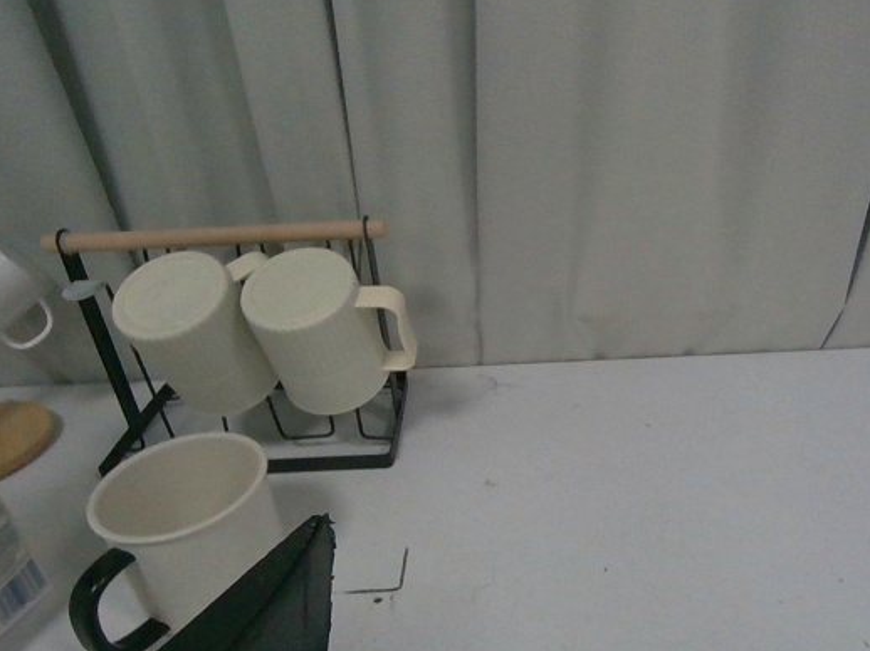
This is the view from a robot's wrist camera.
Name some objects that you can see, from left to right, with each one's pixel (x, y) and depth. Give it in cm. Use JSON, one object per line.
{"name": "white mug", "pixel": [180, 311], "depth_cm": 42.1}
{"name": "white mug", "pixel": [308, 311], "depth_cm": 42.3}
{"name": "black dish rack", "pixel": [372, 438], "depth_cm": 54.6}

